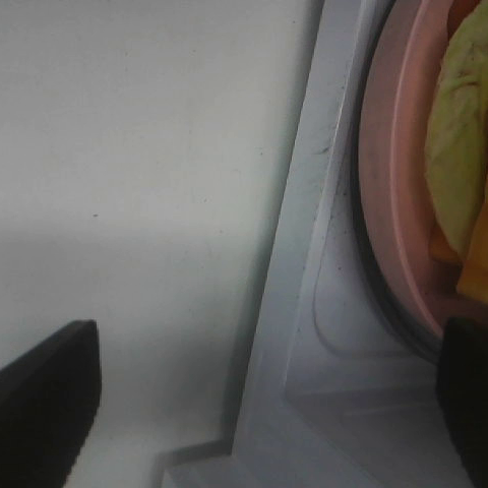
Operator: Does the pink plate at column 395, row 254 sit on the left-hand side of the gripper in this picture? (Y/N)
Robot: N
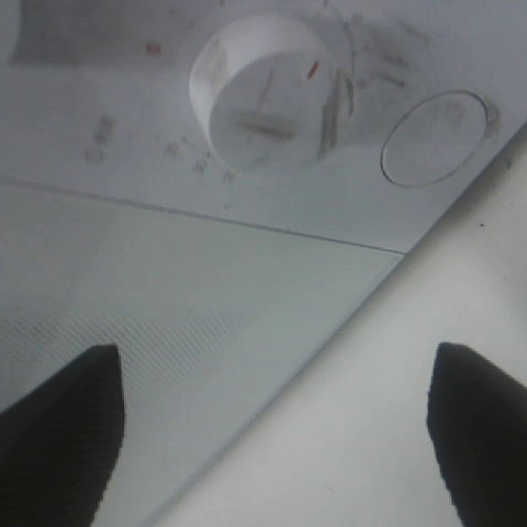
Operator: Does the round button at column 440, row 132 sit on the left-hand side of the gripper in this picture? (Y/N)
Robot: N
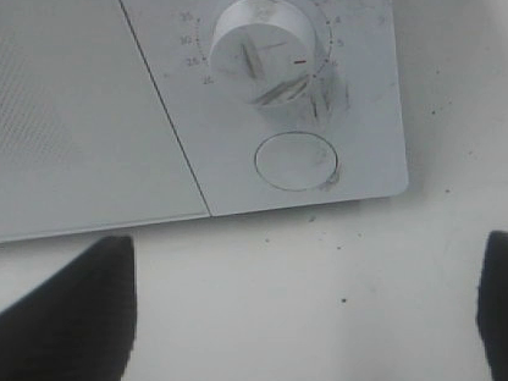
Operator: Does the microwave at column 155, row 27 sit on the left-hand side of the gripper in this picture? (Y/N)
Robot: Y
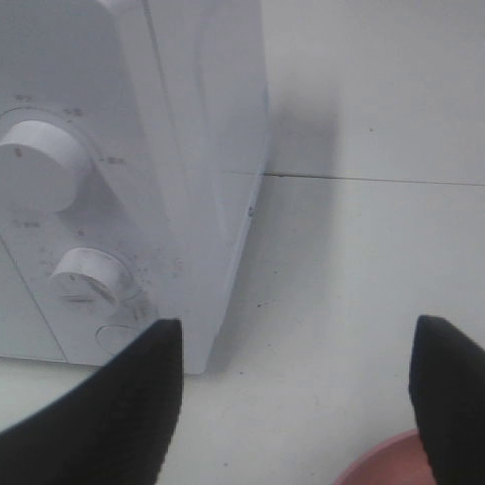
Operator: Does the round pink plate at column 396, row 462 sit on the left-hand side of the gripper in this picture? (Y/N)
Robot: N
